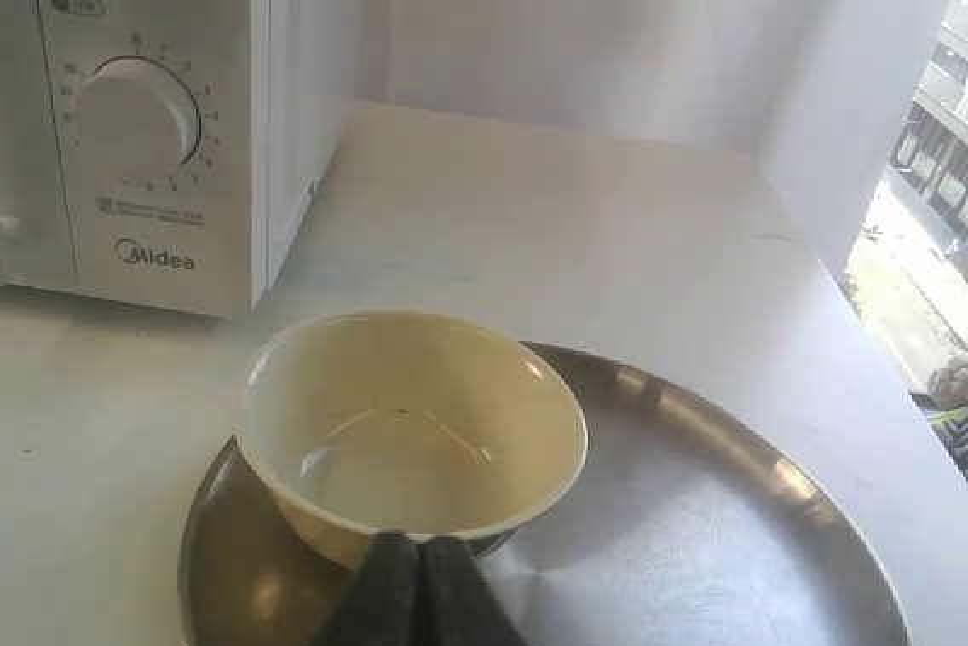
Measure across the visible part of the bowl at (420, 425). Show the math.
Physical size ≈ 12.0 cm
Edge pixels: (244, 457), (578, 405)
Apparent size = sqrt((578 - 244)^2 + (457 - 405)^2) = 338 px
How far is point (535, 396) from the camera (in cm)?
32.3
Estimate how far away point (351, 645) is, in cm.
8.5
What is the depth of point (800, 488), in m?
0.341
